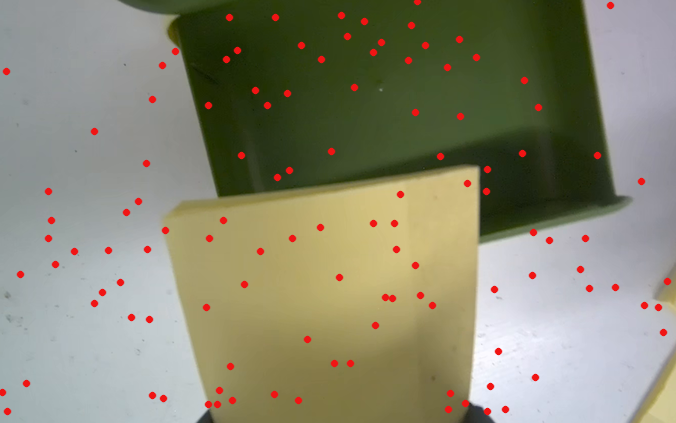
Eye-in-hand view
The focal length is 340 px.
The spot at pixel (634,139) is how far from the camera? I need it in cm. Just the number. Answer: 20.8
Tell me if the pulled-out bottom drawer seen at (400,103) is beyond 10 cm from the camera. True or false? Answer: true
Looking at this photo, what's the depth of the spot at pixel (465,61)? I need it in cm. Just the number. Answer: 21.2
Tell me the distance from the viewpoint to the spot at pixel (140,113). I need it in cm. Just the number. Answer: 23.5
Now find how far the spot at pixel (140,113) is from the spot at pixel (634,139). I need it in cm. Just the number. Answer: 31.8
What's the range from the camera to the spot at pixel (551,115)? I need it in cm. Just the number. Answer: 20.3
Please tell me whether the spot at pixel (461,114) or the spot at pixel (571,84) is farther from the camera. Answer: spot at pixel (461,114)
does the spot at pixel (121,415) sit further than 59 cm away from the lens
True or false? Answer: false
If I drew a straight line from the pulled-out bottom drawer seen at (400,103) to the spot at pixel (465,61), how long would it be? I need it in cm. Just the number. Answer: 4.6
